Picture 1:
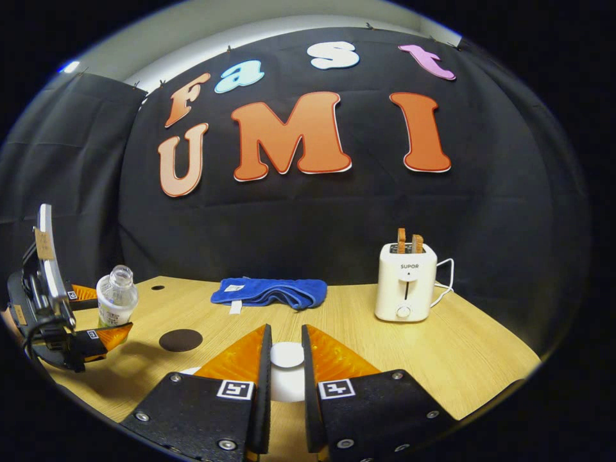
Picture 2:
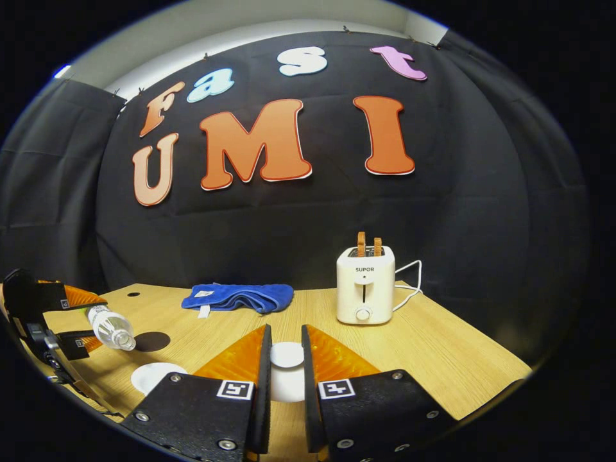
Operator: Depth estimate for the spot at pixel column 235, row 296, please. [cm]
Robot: about 50.1 centimeters
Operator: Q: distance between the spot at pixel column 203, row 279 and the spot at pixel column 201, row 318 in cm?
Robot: about 23.0 centimeters
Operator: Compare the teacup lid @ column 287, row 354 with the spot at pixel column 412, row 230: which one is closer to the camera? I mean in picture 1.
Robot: the teacup lid @ column 287, row 354
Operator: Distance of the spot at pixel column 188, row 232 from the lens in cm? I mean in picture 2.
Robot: about 61.2 centimeters
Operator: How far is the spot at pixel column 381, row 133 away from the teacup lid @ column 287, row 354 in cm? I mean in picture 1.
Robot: about 57.9 centimeters
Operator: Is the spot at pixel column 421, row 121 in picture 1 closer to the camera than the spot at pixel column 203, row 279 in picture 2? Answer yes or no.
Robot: yes
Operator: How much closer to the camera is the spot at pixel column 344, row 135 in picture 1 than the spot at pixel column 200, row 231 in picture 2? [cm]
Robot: 10.2 centimeters
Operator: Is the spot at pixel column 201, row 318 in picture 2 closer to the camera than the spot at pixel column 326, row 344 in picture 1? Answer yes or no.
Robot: no
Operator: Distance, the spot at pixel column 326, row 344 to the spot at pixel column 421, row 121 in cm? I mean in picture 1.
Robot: about 61.8 centimeters
